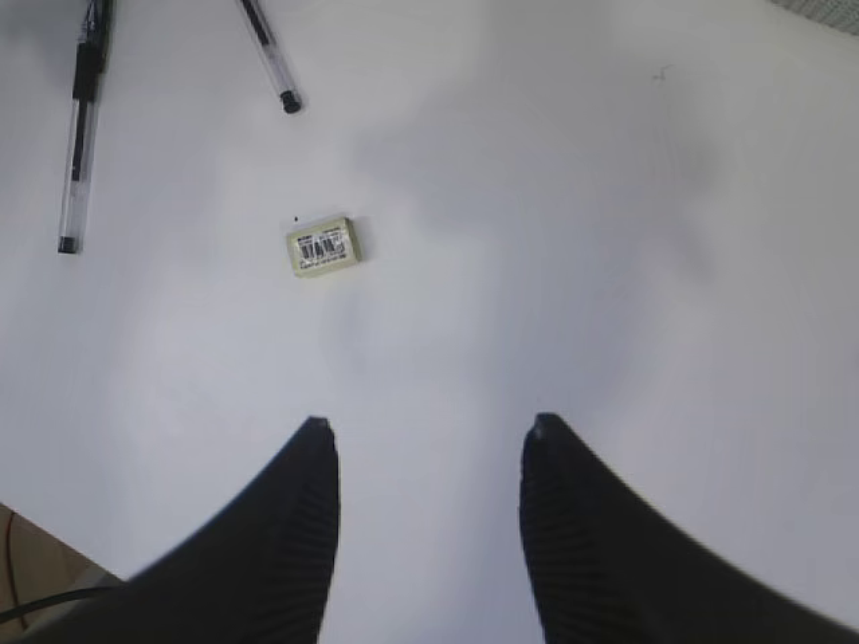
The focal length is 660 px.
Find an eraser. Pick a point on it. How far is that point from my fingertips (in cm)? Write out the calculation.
Where the fingertips would meet: at (425, 434), depth ≈ 12.1 cm
Eraser: at (325, 248), depth ≈ 32.1 cm
Ahead = object depth - fingertip depth = 32.1 - 12.1 = 20.0 cm
Right of the fingertips ≈ -5.1 cm
Down from the fingertips ≈ -4.9 cm
Distance = √(ahead² + right² + down²) = √(20.0² + (-5.1)² + (-4.9)²) = 21.2 cm
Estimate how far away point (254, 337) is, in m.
0.340
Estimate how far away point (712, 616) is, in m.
0.062
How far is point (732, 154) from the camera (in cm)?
29.7
